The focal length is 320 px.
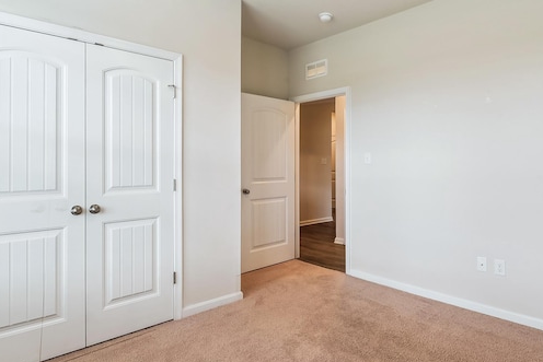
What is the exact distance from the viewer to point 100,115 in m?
2.19

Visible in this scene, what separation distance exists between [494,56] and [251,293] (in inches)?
115

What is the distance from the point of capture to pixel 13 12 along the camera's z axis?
74.7 inches

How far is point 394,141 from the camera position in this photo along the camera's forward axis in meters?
3.09

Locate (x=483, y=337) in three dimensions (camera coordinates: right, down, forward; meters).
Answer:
(1.48, 1.08, 2.20)

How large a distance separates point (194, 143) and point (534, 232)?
269 centimetres

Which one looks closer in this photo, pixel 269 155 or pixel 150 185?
pixel 150 185

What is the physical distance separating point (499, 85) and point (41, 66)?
3.21 m

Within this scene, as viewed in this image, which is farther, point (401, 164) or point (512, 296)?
point (401, 164)

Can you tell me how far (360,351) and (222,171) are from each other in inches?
67.2

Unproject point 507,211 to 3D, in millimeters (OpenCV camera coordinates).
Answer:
(1848, 238, 2409)

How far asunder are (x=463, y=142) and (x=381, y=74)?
1067mm

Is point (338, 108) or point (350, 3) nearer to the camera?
point (350, 3)

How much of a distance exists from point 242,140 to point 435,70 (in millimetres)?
2050

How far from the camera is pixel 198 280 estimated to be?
2.72 meters

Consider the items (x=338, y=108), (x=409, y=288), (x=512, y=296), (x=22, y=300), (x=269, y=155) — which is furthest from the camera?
(x=338, y=108)

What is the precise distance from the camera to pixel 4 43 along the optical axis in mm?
1874

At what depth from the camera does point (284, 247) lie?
4.05 m

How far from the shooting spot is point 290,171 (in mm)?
4089

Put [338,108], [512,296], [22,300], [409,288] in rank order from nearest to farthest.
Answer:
1. [22,300]
2. [512,296]
3. [409,288]
4. [338,108]

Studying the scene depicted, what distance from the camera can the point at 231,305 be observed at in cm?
284

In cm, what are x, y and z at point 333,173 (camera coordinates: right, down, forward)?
(146, -19, 740)

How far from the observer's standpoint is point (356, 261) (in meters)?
3.49
